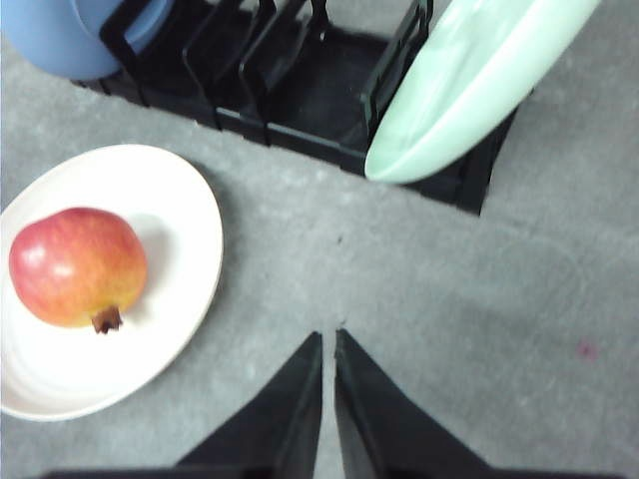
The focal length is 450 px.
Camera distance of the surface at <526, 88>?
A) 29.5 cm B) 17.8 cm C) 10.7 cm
B
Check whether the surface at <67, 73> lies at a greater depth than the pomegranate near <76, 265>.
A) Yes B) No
A
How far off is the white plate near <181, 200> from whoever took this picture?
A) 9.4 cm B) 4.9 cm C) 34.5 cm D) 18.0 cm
C
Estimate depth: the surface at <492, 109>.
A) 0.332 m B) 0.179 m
B
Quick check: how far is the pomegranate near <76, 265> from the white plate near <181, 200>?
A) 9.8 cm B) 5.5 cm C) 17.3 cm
A
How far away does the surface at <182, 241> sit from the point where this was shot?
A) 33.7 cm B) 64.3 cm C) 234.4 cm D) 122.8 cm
A
